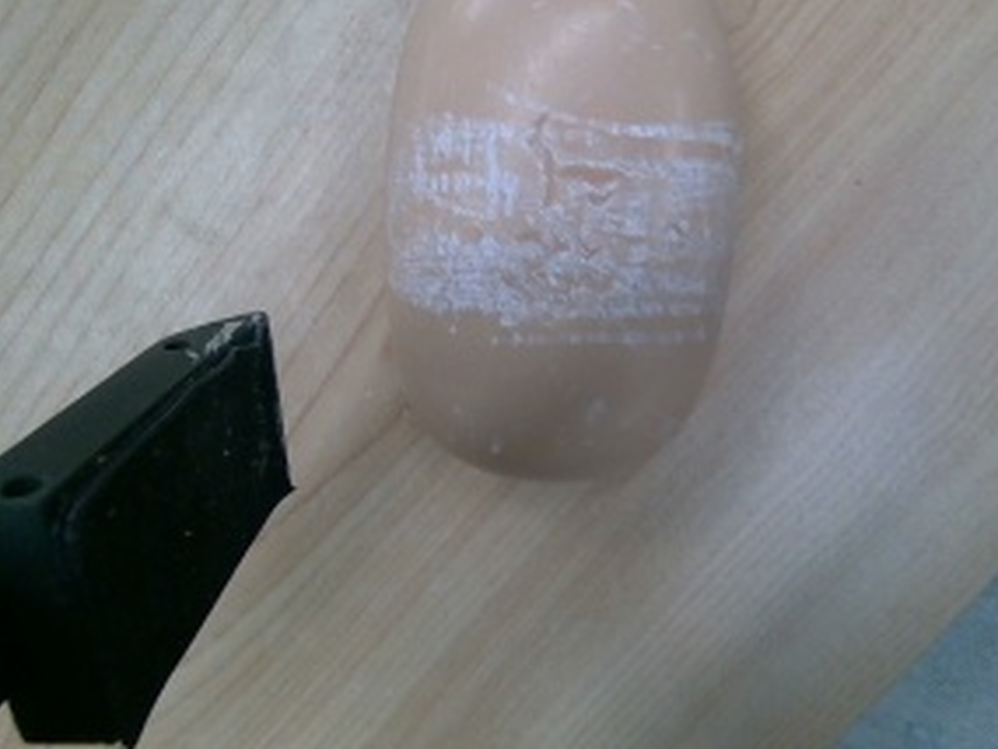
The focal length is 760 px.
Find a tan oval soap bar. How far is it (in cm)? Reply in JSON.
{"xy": [565, 110], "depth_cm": 11.4}
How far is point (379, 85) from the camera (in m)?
0.14
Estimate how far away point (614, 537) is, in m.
0.15
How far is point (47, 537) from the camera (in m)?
0.06
